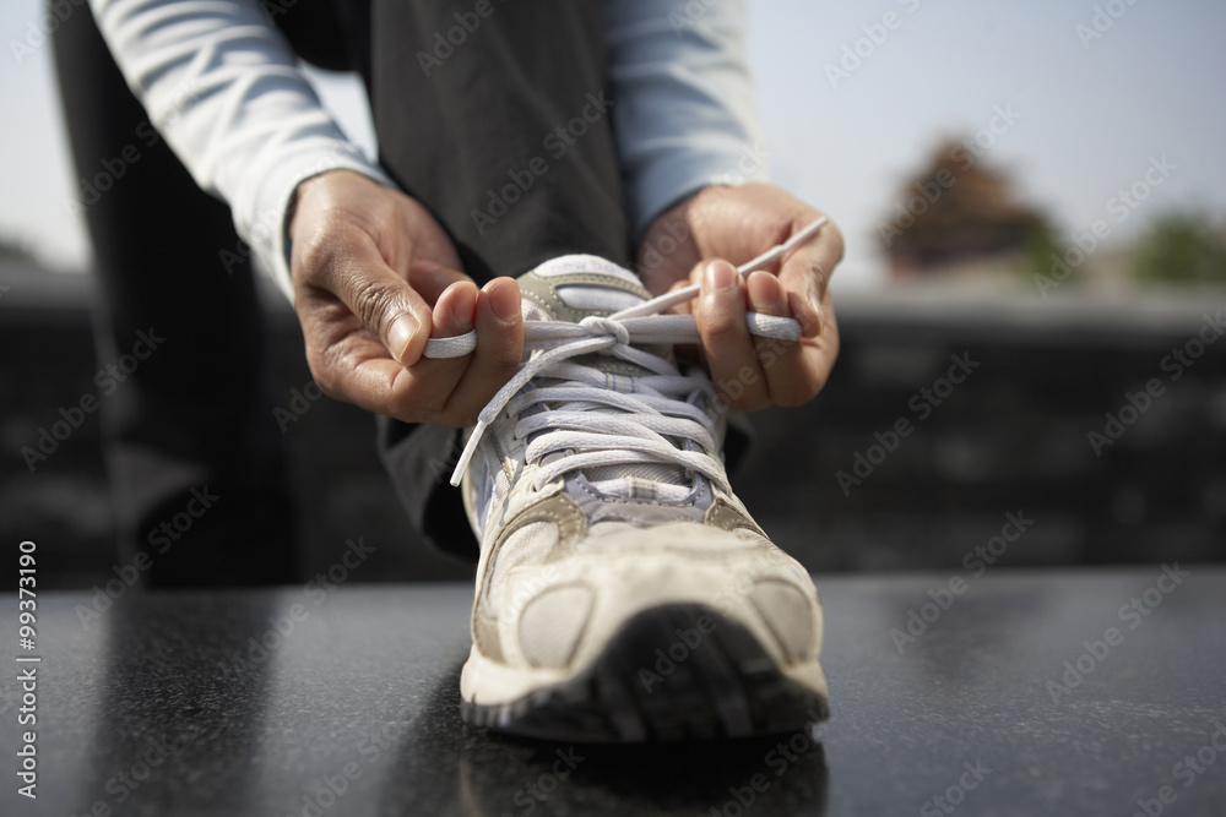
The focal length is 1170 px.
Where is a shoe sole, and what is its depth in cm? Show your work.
Position in the image: (667, 688)
Endpoints: (461, 707), (818, 674)
Apparent size = sqrt((818 - 461)**2 + (707 - 674)**2) = 359 px
Real size ~ 9.5 cm
Distance = focal length * real size / apparent size = 1170 * 9.5 / 359 = 31.0 cm
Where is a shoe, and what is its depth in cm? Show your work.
Position in the image: (623, 539)
Endpoints: (557, 260), (674, 737)
Apparent size = sqrt((674 - 557)**2 + (737 - 260)**2) = 491 px
Real size ~ 14.8 cm
Distance = focal length * real size / apparent size = 1170 * 14.8 / 491 = 35.3 cm
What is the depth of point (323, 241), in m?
0.441
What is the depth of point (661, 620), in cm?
30.6
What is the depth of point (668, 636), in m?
0.304
